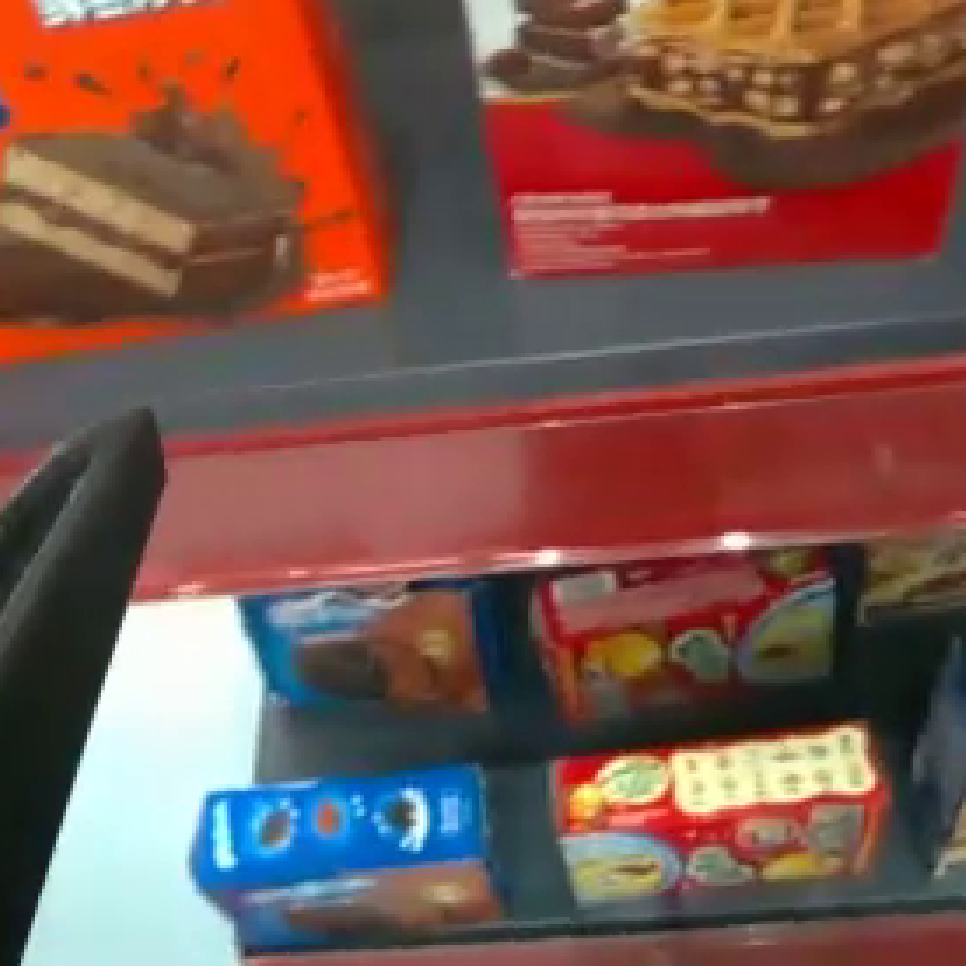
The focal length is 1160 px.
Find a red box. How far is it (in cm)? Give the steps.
Position in the image: (750, 810)
Edge pixels: (562, 834), (885, 793)
Size in the image = √((885 - 562)² + (834 - 793)²) = 326 px
Actual size ≈ 14.3 cm
Depth = focal length × actual size / size in the image = 1160 × 14.3 / 326 = 50.9 cm
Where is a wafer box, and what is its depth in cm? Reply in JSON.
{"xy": [729, 26], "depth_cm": 20.9}
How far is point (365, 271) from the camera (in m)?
0.262
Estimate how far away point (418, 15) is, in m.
0.332
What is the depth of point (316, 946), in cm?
55.8
